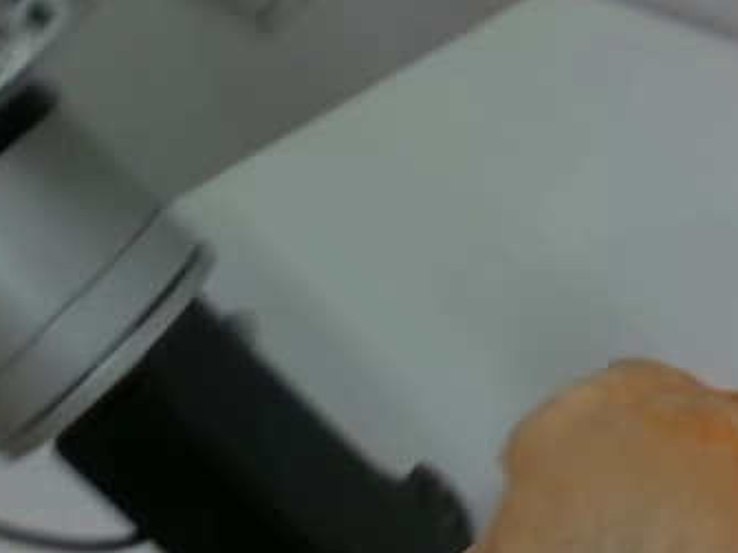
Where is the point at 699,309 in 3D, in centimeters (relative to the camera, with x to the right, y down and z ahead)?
(12.3, 1.2, 50.1)

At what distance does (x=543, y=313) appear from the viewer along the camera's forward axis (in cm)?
53.1

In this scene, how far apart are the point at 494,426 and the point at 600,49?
0.878ft

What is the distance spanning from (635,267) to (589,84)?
6.05 inches

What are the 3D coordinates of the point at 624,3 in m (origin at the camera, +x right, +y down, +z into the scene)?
(0.138, -0.147, 0.715)

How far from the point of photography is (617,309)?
51.7cm

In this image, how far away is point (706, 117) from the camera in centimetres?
59.9

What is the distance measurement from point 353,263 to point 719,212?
0.531 feet

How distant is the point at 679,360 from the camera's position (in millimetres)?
485

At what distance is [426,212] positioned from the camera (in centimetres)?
61.6

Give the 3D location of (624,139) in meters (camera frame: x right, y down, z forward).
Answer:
(0.116, -0.062, 0.607)

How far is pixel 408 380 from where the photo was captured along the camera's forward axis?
1.726 feet

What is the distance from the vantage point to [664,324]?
0.501 metres

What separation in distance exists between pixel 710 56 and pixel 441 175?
14.1cm

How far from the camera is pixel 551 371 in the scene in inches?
19.79

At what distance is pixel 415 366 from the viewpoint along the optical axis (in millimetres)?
532
